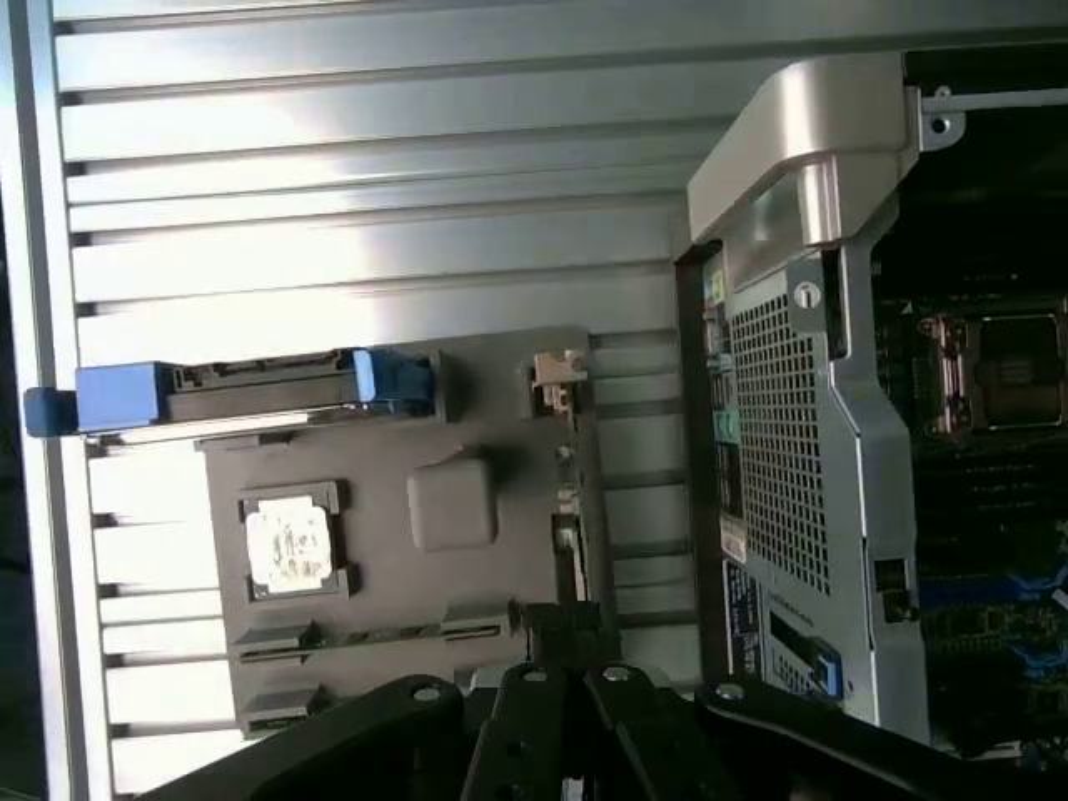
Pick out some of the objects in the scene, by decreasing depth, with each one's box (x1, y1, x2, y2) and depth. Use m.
cpu processor chip: [245, 496, 334, 594]; 0.347 m
gray square block: [407, 454, 497, 552]; 0.226 m
silver computer case: [689, 55, 929, 741]; 0.220 m
blue and black bracket: [23, 349, 439, 437]; 0.206 m

